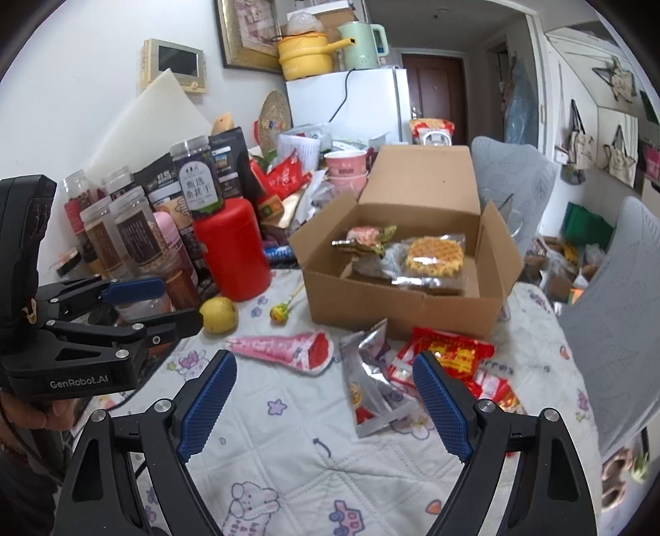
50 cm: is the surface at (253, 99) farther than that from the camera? yes
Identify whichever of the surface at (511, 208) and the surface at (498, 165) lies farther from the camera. the surface at (498, 165)
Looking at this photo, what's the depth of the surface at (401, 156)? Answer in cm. ~51.5 cm
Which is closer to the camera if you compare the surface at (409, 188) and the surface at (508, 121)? the surface at (409, 188)
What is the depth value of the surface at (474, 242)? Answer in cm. ~40.3 cm
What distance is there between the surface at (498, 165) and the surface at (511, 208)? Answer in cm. ~36.3 cm
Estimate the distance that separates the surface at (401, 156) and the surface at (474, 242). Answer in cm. ~26.1 cm
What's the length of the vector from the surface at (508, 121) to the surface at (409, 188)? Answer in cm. ~190.0 cm
